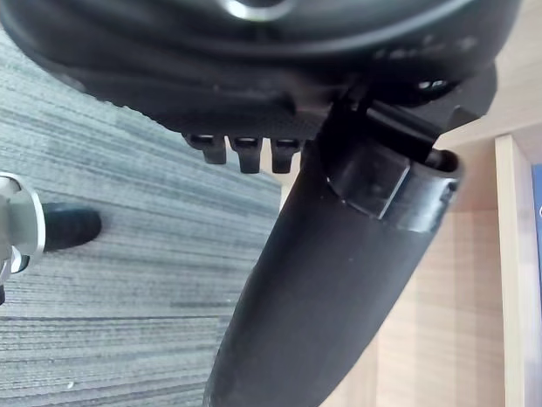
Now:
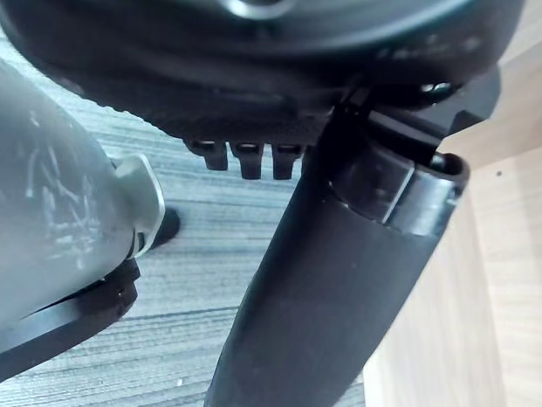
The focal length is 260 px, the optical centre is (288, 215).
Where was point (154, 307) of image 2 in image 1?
[54, 310]
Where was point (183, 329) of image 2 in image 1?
[82, 335]
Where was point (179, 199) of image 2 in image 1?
[105, 201]
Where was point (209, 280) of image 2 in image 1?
[120, 288]
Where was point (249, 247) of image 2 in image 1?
[171, 259]
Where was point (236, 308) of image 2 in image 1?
[144, 318]
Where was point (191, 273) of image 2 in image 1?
[102, 279]
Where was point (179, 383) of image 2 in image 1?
[67, 388]
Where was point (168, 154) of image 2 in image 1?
[103, 152]
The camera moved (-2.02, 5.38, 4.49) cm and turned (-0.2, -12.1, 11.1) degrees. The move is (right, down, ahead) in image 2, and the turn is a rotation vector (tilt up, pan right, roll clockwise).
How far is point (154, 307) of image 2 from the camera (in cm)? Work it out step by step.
In image 1: (54, 310)
Lens distortion: small
With the camera's turn undone = (54, 310) rotated by (0.2, 12.1, -11.1) degrees = (157, 329)
Disparity in y = 329 - 307 = 22 px
Pixels from centre = 329 - 215 = 114 px
Depth = (focal length * move down - pixels from centre * move ahead) / disparity = (260 * 5.38 - 114 * 4.49) / 22 = (1398.8 - 511.86) / 22 = 886.94 / 22 = 40.3 cm
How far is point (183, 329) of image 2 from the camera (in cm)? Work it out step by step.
In image 1: (82, 335)
Lens distortion: small
With the camera's turn undone = (82, 335) rotated by (0.2, 12.1, -11.1) degrees = (182, 348)
Disparity in y = 348 - 329 = 19 px
Pixels from centre = 348 - 215 = 133 px
Depth = (focal length * move down - pixels from centre * move ahead) / disparity = (260 * 5.38 - 133 * 4.49) / 19 = (1398.8 - 597.17) / 19 = 801.63 / 19 = 42.2 cm
